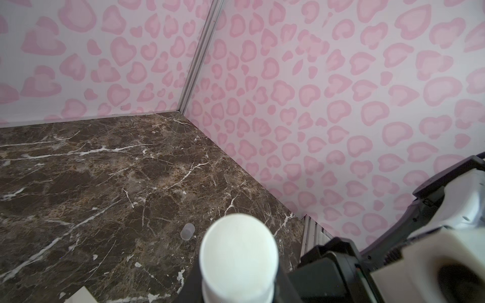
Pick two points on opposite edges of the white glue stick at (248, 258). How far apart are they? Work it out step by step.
Real size ≈ 2.4 cm
Edge pixels: (199, 258), (278, 258)
Size in the image = 278 - 199 = 79 px
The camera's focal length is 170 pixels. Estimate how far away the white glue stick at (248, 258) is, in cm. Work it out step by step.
Distance from the camera = focal length × real size / size in the image = 170 × 2.4 / 79 = 5.2 cm
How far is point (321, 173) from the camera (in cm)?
63.8
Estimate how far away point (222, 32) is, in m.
0.68
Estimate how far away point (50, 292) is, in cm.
23.5
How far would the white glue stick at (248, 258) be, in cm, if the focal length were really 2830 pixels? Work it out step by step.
Distance from the camera = focal length × real size / size in the image = 2830 × 2.4 / 79 = 86.0 cm
